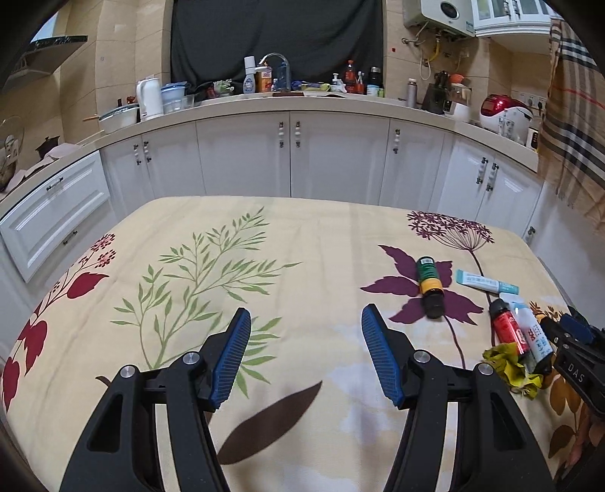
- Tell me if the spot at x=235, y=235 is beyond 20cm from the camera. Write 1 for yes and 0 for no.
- 1
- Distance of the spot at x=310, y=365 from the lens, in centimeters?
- Looks like 15.8cm.
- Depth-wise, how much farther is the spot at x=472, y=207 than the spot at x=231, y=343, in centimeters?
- It's 70.7cm deeper.
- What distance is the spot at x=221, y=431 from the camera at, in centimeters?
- Approximately 11.2cm.
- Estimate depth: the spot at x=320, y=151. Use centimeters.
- 94.9cm, roughly.
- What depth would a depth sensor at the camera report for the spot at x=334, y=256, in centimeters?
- It's roughly 25.9cm from the lens.
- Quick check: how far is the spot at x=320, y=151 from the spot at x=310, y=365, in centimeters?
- About 95.6cm.
